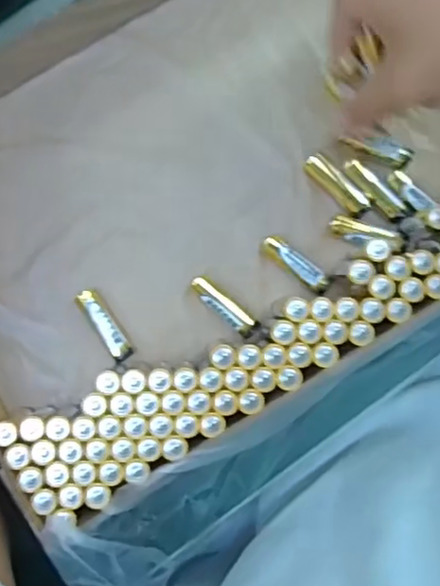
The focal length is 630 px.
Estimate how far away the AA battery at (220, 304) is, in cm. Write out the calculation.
Opposite edges: (193, 279), (253, 333)
True size ~ 4.9 cm
Apparent size = sqrt((253 - 193)**2 + (333 - 279)**2) = 81 px
Distance = focal length * true size / apparent size = 630 * 4.9 / 81 = 38.1 cm
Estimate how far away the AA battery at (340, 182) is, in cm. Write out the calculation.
Opposite edges: (307, 158), (364, 211)
True size ~ 4.8 cm
Apparent size = sqrt((364 - 307)**2 + (211 - 158)**2) = 78 px
Distance = focal length * true size / apparent size = 630 * 4.8 / 78 = 38.8 cm
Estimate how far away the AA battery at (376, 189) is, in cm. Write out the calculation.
Opposite edges: (347, 162), (403, 217)
True size ~ 4.8 cm
Apparent size = sqrt((403 - 347)**2 + (217 - 162)**2) = 78 px
Distance = focal length * true size / apparent size = 630 * 4.8 / 78 = 38.8 cm
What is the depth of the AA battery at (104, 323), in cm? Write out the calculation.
Opposite edges: (82, 291), (127, 359)
True size ~ 5.0 cm
Apparent size = sqrt((127 - 82)**2 + (359 - 291)**2) = 82 px
Distance = focal length * true size / apparent size = 630 * 5.0 / 82 = 38.4 cm
